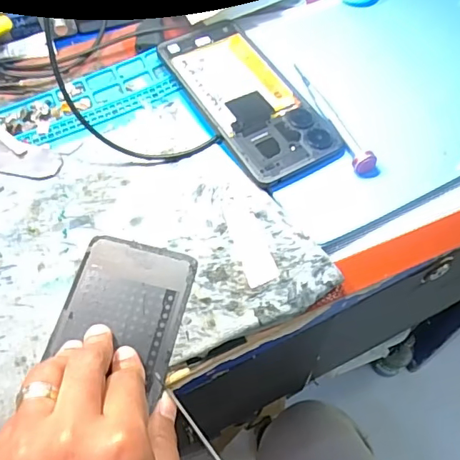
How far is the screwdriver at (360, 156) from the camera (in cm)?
38.0
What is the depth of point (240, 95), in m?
0.39
